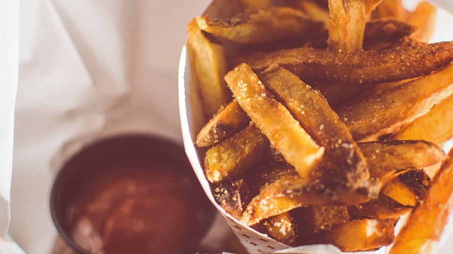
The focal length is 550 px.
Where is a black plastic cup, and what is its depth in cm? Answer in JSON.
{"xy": [115, 160], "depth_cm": 24.3}
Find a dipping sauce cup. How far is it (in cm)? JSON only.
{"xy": [129, 204], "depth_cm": 22.9}
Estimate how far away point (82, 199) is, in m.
0.23
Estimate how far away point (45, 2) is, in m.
0.20
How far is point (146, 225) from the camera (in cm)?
22.5
